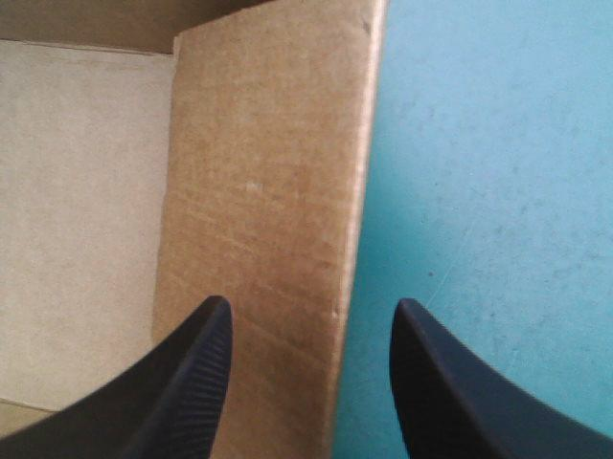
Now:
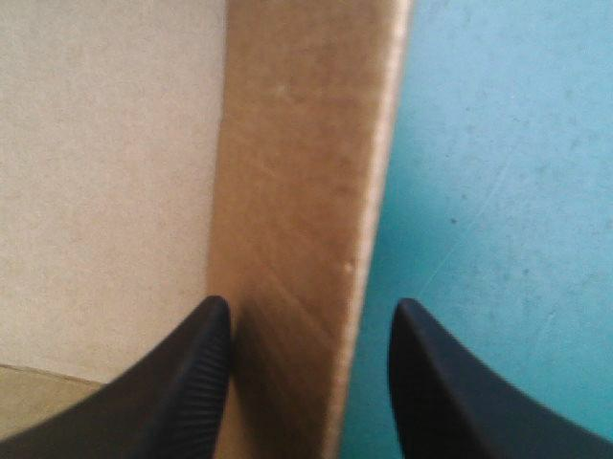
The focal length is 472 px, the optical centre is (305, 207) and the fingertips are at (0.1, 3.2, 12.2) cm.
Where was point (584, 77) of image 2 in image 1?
[528, 157]
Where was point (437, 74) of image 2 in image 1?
[410, 157]
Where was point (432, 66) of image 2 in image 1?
[405, 152]
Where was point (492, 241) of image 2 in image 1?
[463, 290]
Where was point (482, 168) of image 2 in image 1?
[451, 231]
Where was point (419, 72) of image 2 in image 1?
[395, 156]
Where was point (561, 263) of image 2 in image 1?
[521, 307]
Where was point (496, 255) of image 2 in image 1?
[467, 302]
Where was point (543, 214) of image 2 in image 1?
[502, 267]
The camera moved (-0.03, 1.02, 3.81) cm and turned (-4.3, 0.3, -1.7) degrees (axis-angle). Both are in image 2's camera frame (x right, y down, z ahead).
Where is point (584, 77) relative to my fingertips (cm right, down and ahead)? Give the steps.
Same point in image 1: (528, 157)
Lens distortion: small
Without the rotation = (528, 157) rotated by (4.3, -0.3, 1.7) degrees = (529, 128)
Parallax in x = 529 − 584 = -55 px
Pixels from centre = 529 − 305 = 224 px
Depth = (focal length × move right − pixels from centre × move ahead) ÷ parallax = (472 × (-0.03) − 224 × 3.81) ÷ (-55) = (-14.16 − 853.44) ÷ (-55) = -867.6 ÷ (-55) = 15.8 cm
Right of the camera = (x − centre x) × depth ÷ focal length = (584 − 305) × 15.8 ÷ 472 = 9.3 cm
Down from the camera = (y − centre y) × depth ÷ focal length = (77 − 207) × 15.8 ÷ 472 = -4.4 cm
Offset = (right, down, depth) − fingertips = (9.3, -4.4, 15.8) − (0.1, 3.2, 12.2) = (9.2, -7.6, 3.6) cm
If I closed now, would that point be between the fingertips? no
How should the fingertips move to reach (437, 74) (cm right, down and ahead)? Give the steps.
Same point in image 1: (410, 157)
Lens distortion: small
Without the rotation = (410, 157) rotated by (4.3, -0.3, 1.7) degrees = (410, 124)
Parallax in y = 124 − 74 = 50 px
Pixels from centre = 124 − 207 = -83 px
Depth = (focal length × move down − pixels from centre × move ahead) ÷ parallax = (472 × 1.02 − (-83) × 3.81) ÷ 50 = (481.44 − (-316.23)) ÷ 50 = 797.67 ÷ 50 = 16.0 cm
Right of the camera = (x − centre x) × depth ÷ focal length = (437 − 305) × 16.0 ÷ 472 = 4.5 cm
Down from the camera = (y − centre y) × depth ÷ focal length = (74 − 207) × 16.0 ÷ 472 = -4.5 cm
Offset = (right, down, depth) − fingertips = (4.5, -4.5, 16.0) − (0.1, 3.2, 12.2) = (4.4, -7.7, 3.8) cm
If I closed now, would that point be between the fingertips? no
